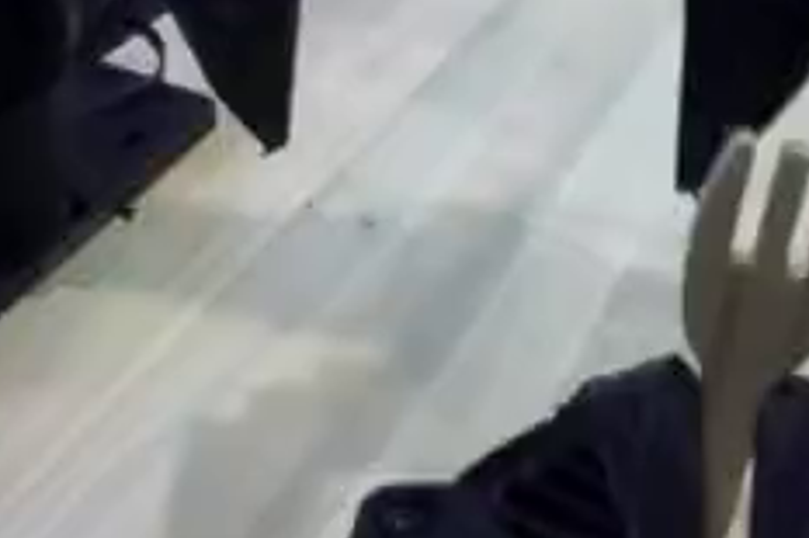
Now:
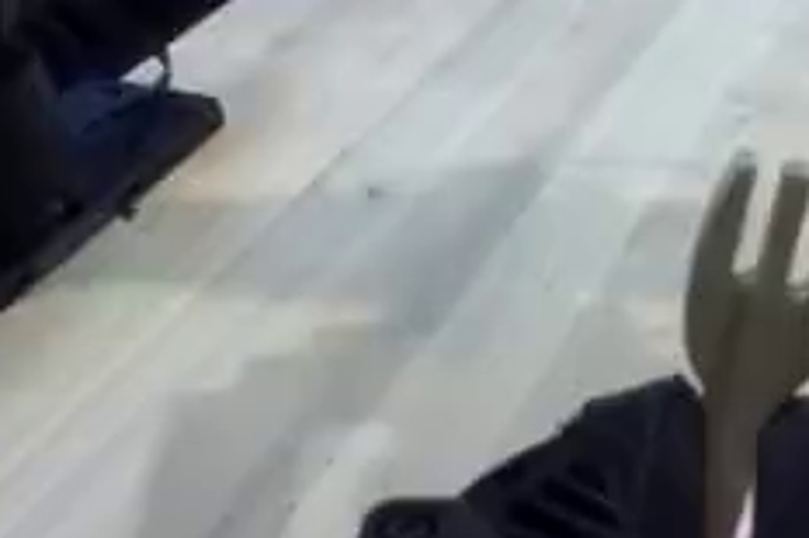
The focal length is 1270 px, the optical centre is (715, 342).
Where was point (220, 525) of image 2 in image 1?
out of view
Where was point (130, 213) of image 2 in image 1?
[129, 213]
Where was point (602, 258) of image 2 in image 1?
[583, 322]
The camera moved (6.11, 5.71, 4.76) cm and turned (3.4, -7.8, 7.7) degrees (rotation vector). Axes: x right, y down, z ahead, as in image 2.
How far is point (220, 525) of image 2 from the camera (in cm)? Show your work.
Same point in image 1: out of view, so can't triangulate
Depth by eye ≈ 37.2 cm
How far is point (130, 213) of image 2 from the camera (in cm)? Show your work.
Same point in image 1: (129, 213)
Lens distortion: small
With the camera's turn undone = (129, 213) rotated by (-3.4, 7.8, -7.7) degrees = (322, 357)
Parallax in x = 322 − 130 = 192 px
Pixels from centre = 322 − 715 = -393 px
Depth = (focal length × move right − pixels from centre × move ahead) / parallax = (1270 × 6.11 − (-393) × 4.76) / 192 = (7759.7 − (-1870.68)) / 192 = 9630.38 / 192 = 50.2 cm
